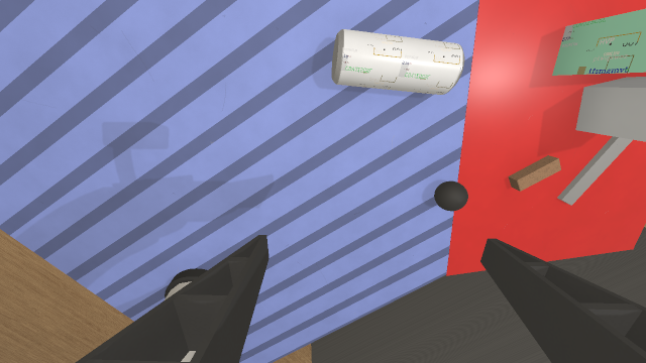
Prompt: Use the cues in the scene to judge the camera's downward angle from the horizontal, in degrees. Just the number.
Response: 67

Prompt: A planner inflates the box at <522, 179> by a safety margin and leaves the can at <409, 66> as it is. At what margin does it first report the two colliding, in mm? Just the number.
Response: 183

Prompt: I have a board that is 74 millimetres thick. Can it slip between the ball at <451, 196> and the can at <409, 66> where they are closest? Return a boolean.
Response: true

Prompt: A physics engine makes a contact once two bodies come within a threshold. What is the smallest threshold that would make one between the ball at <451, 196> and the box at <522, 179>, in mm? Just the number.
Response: 79

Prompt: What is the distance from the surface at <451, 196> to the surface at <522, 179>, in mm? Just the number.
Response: 118

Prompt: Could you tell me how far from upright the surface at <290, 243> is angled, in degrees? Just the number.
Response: 90

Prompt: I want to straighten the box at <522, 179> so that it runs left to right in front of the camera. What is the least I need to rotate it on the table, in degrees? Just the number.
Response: 31

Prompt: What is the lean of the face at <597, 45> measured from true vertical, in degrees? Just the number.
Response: 0

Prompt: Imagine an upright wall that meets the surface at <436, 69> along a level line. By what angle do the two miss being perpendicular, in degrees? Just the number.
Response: 6

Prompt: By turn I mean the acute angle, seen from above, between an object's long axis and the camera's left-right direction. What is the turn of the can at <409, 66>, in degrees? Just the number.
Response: 5

